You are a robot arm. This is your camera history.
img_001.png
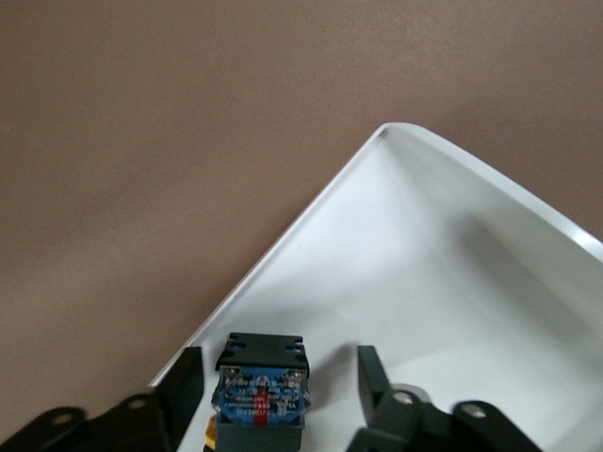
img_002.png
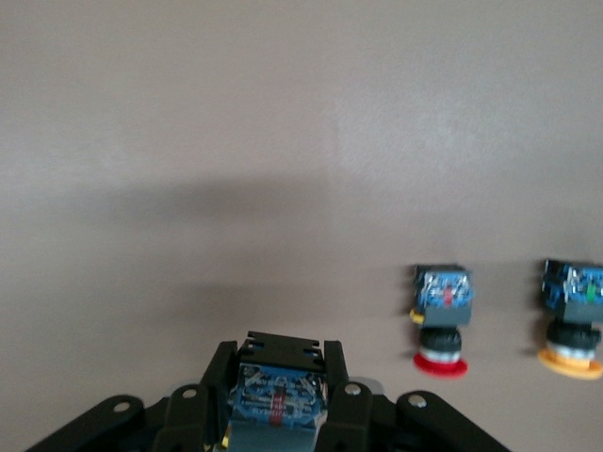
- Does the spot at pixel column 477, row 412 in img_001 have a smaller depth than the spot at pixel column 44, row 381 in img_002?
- Yes.
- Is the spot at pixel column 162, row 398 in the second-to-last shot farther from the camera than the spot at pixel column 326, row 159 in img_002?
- No.
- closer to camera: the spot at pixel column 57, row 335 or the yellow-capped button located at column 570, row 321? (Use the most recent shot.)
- The yellow-capped button located at column 570, row 321.
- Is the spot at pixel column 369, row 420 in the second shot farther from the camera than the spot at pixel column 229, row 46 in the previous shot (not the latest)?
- No.
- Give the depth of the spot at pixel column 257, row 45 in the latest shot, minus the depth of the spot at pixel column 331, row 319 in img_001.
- 3.7 inches.
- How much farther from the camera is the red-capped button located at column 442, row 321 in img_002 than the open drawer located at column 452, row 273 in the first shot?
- 3.6 inches.
